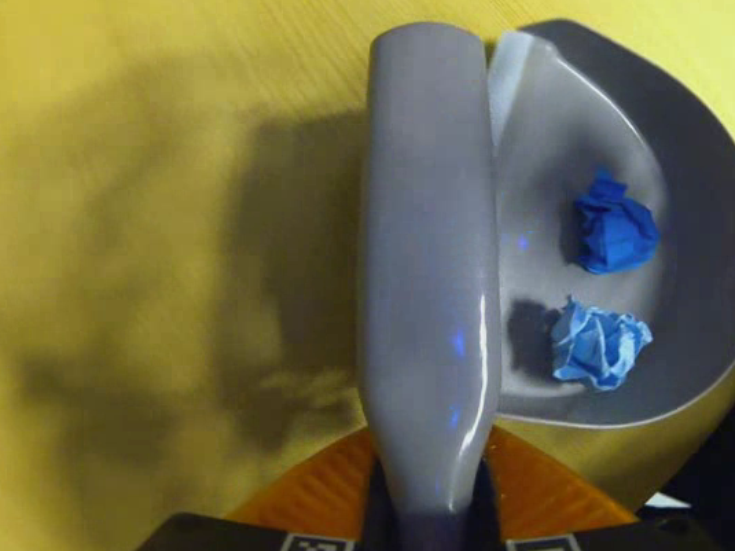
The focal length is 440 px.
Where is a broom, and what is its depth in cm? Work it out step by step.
Location: (429, 250)
Edges: (360, 370), (496, 370)
Size in the image = 496 - 360 = 136 px
Physical size ≈ 3.1 cm
Distance from the camera = focal length × physical size / size in the image = 440 × 3.1 / 136 = 10.0 cm
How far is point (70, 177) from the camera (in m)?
0.16
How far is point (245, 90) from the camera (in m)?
0.18
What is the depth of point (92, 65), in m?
0.16
